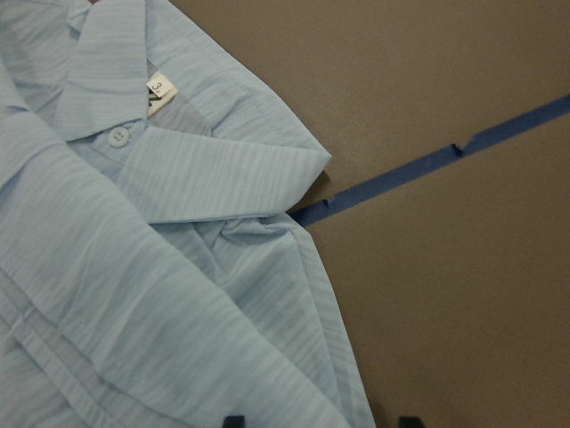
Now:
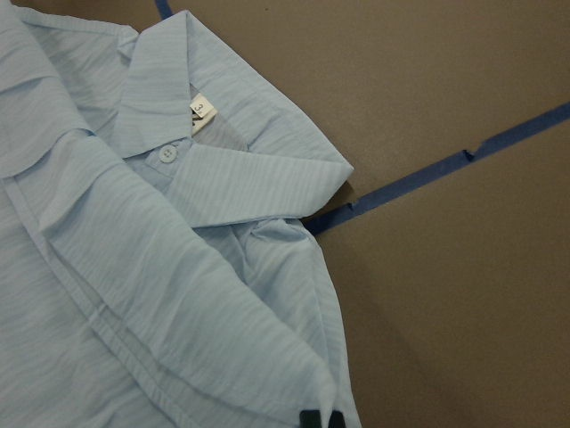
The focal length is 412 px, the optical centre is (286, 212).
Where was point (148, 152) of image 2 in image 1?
[95, 135]
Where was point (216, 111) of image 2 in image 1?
[177, 90]
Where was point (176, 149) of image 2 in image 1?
[129, 132]
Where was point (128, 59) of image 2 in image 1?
[78, 32]
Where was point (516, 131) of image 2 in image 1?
[508, 126]
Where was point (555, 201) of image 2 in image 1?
[551, 203]
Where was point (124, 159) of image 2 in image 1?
[67, 141]
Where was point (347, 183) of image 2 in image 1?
[325, 173]
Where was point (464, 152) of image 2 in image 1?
[452, 146]
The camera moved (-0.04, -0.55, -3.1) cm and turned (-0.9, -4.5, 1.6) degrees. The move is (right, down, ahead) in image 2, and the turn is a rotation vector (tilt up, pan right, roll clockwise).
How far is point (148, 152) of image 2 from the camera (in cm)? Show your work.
In image 1: (95, 135)
Lens distortion: small
With the camera's turn undone = (95, 135) rotated by (0.9, 4.5, -1.6) degrees = (130, 136)
Parallax in x = 130 - 148 = -18 px
Pixels from centre = 130 - 286 = -156 px
Depth = (focal length × move right - pixels from centre × move ahead) / parallax = (412 × (-0.04) - (-156) × (-3.1)) / (-18) = (-16.48 - 483.6) / (-18) = -500.08 / (-18) = 27.8 cm
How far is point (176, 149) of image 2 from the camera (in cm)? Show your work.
In image 1: (129, 132)
Lens distortion: small
With the camera's turn undone = (129, 132) rotated by (0.9, 4.5, -1.6) degrees = (162, 131)
Parallax in y = 131 - 149 = -18 px
Pixels from centre = 131 - 212 = -81 px
Depth = (focal length × move down - pixels from centre × move ahead) / parallax = (412 × (-0.55) - (-81) × (-3.1)) / (-18) = (-226.6 - 251.1) / (-18) = -477.7 / (-18) = 26.5 cm
